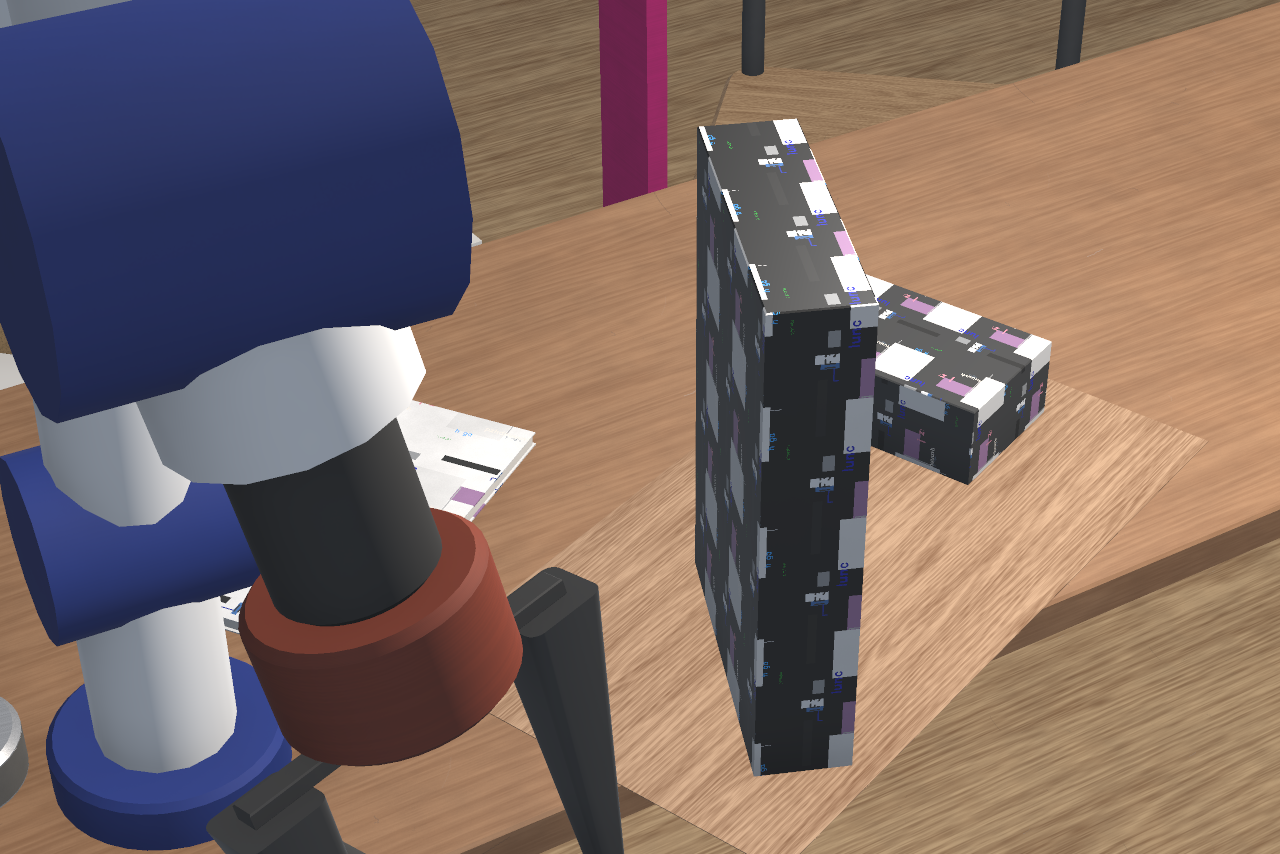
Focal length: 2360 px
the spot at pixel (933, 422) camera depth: 1.53 m.
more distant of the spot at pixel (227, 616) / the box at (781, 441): The spot at pixel (227, 616).
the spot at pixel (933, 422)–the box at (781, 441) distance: 0.36 m.
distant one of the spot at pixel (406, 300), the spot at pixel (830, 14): The spot at pixel (830, 14).
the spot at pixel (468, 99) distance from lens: 3.83 m.
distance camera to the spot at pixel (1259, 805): 2.51 m.
